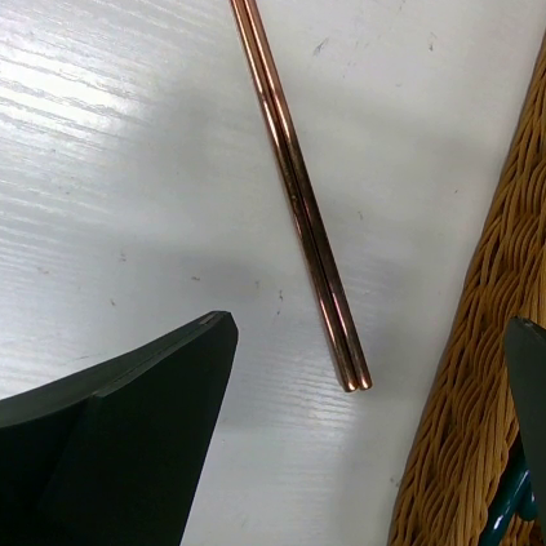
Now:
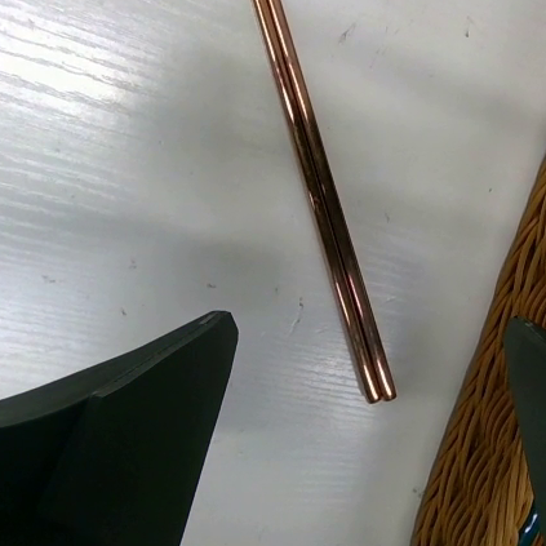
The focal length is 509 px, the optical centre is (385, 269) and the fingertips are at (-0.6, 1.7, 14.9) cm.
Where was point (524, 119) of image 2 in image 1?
[487, 127]
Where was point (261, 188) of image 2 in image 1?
[243, 187]
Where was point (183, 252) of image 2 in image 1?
[170, 248]
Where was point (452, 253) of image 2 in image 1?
[422, 250]
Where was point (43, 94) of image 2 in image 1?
[41, 99]
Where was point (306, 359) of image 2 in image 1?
[286, 350]
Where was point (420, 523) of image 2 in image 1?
[397, 511]
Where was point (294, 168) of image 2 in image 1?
[274, 169]
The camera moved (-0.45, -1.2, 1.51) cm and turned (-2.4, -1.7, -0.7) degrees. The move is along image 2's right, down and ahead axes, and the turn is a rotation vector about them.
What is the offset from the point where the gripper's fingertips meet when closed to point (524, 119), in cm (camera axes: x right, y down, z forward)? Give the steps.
Match in image 1: (487, 127)
Lens distortion: small
Corrected for the turn = (487, 127) rotated by (2.4, 1.7, 0.7) degrees = (506, 104)
Parallax in x = 506 - 524 = -18 px
Pixels from centre = 506 - 385 = 121 px
Depth = (focal length * move right - pixels from centre * move ahead) / parallax = (509 * (-0.45) - 121 * 1.51) / (-18) = (-229.05 - 182.71) / (-18) = -411.76 / (-18) = 22.9 cm
Right of the camera = (x - centre x) * depth / focal length = (524 - 385) * 22.9 / 509 = 6.3 cm
Down from the camera = (y - centre y) * depth / focal length = (119 - 269) * 22.9 / 509 = -6.7 cm
From the fingertips = (right, down, depth) - fingertips = (6.3, -6.7, 22.9) - (-0.6, 1.7, 14.9) = (6.9, -8.4, 8.0) cm
Between the fingers? no
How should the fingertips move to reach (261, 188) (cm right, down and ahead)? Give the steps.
Match in image 1: (243, 187)
Lens distortion: small
Corrected for the turn = (243, 187) rotated by (2.4, 1.7, 0.7) degrees = (259, 164)
Parallax in y = 164 - 188 = -24 px
Pixels from centre = 164 - 269 = -105 px
Depth = (focal length * move down - pixels from centre * move ahead) / parallax = (509 * (-1.2) - (-105) * 1.51) / (-24) = (-610.8 - (-158.55)) / (-24) = -452.25 / (-24) = 18.8 cm
Right of the camera = (x - centre x) * depth / focal length = (261 - 385) * 18.8 / 509 = -4.6 cm
Down from the camera = (y - centre y) * depth / focal length = (188 - 269) * 18.8 / 509 = -3.0 cm
From the fingertips = (right, down, depth) - fingertips = (-4.6, -3.0, 18.8) - (-0.6, 1.7, 14.9) = (-4.0, -4.7, 3.9) cm
Between the fingers? no
